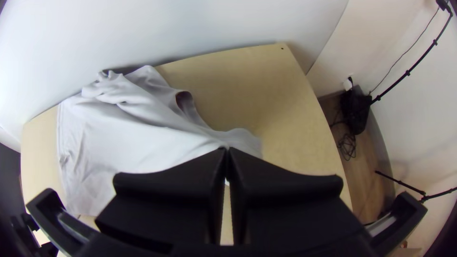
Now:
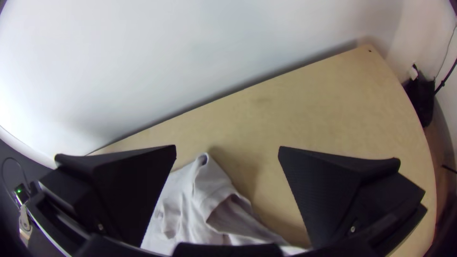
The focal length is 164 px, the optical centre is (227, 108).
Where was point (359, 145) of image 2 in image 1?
[249, 118]
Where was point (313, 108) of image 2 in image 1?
[213, 84]
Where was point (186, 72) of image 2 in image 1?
[121, 44]
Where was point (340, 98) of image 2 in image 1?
[239, 79]
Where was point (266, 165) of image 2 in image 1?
hidden
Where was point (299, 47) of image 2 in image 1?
[216, 37]
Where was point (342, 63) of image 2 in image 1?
[250, 53]
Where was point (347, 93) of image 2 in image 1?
[246, 76]
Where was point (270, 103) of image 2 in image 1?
[180, 76]
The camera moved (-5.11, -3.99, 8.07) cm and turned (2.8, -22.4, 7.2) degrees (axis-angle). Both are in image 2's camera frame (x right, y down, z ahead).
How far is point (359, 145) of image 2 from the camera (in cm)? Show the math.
Same point in image 1: (249, 118)
Lens distortion: too large to triangulate
Depth by eye ≈ 20.0 cm
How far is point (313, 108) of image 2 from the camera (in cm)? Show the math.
Same point in image 1: (213, 84)
Lens distortion: too large to triangulate
Depth by eye ≈ 26.2 cm
